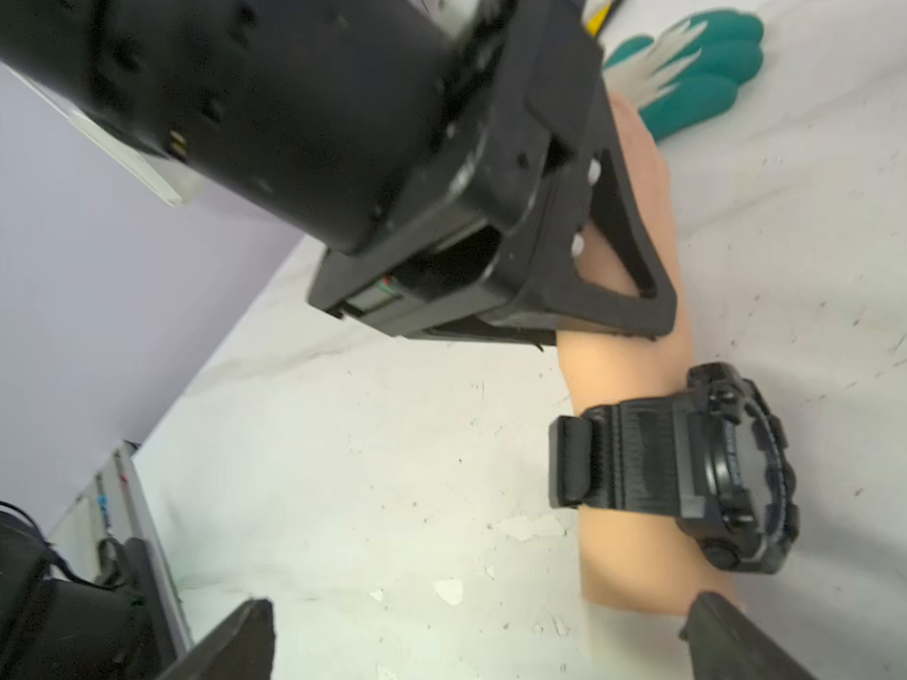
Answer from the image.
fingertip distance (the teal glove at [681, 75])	324 mm
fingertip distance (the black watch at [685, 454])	69 mm
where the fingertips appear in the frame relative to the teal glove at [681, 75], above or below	below
